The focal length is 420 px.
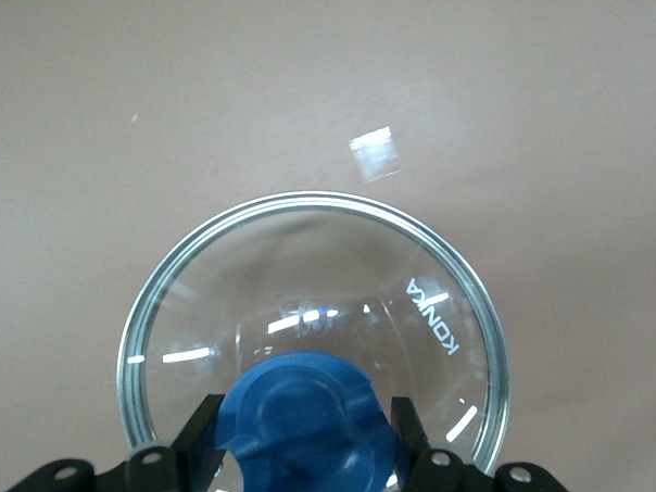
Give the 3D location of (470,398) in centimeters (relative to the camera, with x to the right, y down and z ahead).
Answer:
(8.4, 8.9, 24.3)

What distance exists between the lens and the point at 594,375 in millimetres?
292

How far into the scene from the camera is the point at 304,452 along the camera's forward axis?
13.6 cm

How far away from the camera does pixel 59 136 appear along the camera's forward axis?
11.20 inches

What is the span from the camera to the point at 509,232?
28.2cm

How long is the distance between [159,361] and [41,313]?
102mm

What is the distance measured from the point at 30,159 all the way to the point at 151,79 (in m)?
0.099

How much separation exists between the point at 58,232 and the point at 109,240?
0.036 m

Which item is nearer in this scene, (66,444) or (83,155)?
(83,155)

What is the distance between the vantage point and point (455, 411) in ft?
0.837

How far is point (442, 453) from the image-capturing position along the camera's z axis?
0.113m

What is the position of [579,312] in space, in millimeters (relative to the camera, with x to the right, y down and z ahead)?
(175, 46, 288)

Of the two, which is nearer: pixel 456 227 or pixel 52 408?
pixel 456 227

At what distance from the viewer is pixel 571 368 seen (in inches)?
11.51

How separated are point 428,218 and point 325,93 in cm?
10.7

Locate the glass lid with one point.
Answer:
(310, 272)

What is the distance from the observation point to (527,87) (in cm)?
27.1
